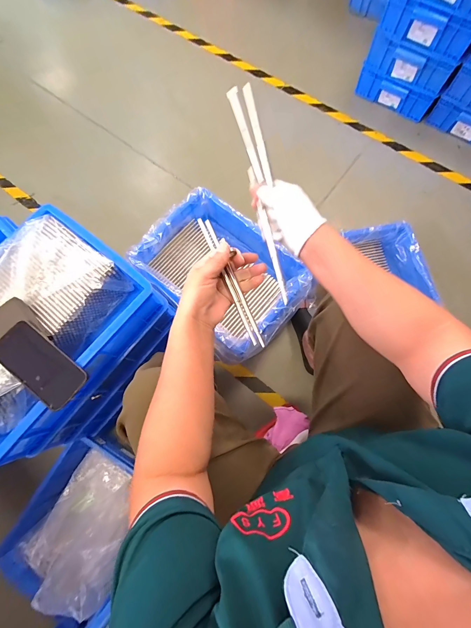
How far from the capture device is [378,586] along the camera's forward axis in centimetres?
16.1

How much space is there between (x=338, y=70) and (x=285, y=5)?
0.623m

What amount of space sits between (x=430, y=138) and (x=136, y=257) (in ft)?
3.882

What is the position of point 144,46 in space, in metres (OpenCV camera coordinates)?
(-0.409, -1.198, 1.227)

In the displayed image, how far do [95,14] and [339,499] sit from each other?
1.995 meters

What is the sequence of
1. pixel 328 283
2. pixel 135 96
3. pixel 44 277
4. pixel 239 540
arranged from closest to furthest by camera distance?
pixel 239 540, pixel 328 283, pixel 44 277, pixel 135 96

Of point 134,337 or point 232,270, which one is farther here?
point 134,337

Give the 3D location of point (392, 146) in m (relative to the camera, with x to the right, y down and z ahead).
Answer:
(0.589, -0.627, 1.026)

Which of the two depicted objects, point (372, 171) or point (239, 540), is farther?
point (372, 171)

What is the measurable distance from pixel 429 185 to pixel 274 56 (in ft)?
3.464

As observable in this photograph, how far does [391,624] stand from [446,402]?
20.9 centimetres

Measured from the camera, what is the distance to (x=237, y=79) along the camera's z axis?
1094 mm

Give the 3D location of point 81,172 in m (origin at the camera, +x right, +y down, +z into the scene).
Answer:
(-0.565, -0.518, 1.005)

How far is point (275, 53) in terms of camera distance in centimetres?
140.7

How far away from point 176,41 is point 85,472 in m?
1.678

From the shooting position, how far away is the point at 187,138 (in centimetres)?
111.1

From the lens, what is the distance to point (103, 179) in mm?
1023

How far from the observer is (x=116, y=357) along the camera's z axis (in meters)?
0.577

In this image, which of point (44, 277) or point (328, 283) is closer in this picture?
point (328, 283)

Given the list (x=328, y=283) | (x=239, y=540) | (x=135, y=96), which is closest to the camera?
(x=239, y=540)

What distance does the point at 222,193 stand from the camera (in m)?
1.168

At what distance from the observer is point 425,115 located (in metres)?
1.018

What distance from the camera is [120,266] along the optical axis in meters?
0.522
